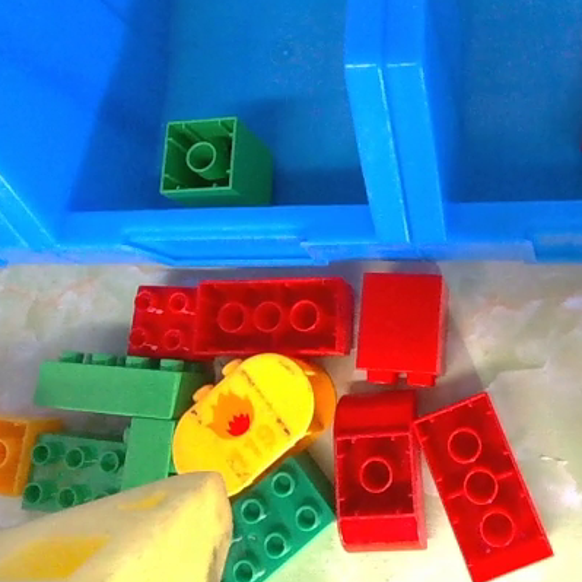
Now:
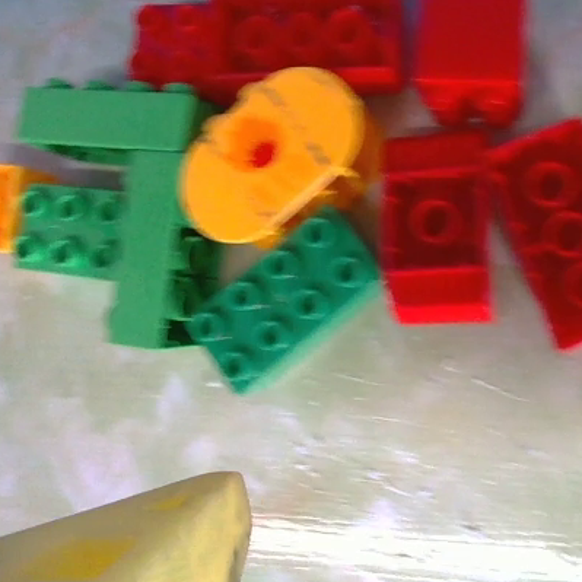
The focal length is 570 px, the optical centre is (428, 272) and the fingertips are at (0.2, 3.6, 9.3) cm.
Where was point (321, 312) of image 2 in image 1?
[286, 552]
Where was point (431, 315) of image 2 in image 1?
[373, 550]
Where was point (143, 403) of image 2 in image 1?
out of view
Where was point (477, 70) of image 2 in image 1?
[404, 362]
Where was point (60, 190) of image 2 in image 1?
[68, 441]
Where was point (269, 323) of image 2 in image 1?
[243, 561]
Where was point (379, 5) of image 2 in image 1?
[331, 299]
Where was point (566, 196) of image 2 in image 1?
[476, 455]
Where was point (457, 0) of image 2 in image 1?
[388, 307]
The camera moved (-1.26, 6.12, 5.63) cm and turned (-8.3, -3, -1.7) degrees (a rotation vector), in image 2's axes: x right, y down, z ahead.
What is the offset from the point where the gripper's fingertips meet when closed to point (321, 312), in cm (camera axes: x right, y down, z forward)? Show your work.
Same point in image 1: (286, 552)
Lens distortion: small
With the camera's turn undone = (286, 552) rotated by (8.3, 3, 1.7) degrees = (318, 450)
Parallax in y = 450 - 312 = 138 px
Pixels from centre = 450 - 272 = 178 px
Depth = (focal length · move down - pixels from centre · move ahead) / parallax = (570 · 6.12 - 178 · 5.63) / 138 = (3488.4 - 1002.14) / 138 = 2486.26 / 138 = 18.0 cm
Right of the camera = (x - centre x) · depth / focal length = (321 - 428) · 18.0 / 570 = -3.4 cm
Down from the camera = (y - centre y) · depth / focal length = (312 - 272) · 18.0 / 570 = 1.3 cm
From the fingertips = (right, down, depth) - fingertips = (-3.4, 1.3, 18.0) - (0.2, 3.6, 9.3) = (-3.6, -2.3, 8.7) cm
If I closed now, would that point be between the fingertips? no
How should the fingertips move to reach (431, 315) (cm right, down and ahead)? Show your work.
Same point in image 1: (373, 550)
Lens distortion: small
With the camera's turn undone = (373, 550) rotated by (8.3, 3, 1.7) degrees = (399, 452)
Parallax in y = 452 - 315 = 137 px
Pixels from centre = 452 - 272 = 180 px
Depth = (focal length · move down - pixels from centre · move ahead) / parallax = (570 · 6.12 - 180 · 5.63) / 137 = (3488.4 - 1013.4) / 137 = 2475 / 137 = 18.1 cm
Right of the camera = (x - centre x) · depth / focal length = (431 - 428) · 18.1 / 570 = 0.1 cm
Down from the camera = (y - centre y) · depth / focal length = (315 - 272) · 18.1 / 570 = 1.4 cm
From the fingertips = (right, down, depth) - fingertips = (0.1, 1.4, 18.1) - (0.2, 3.6, 9.3) = (-0.1, -2.2, 8.8) cm
If I closed now, would that point be between the fingertips? no
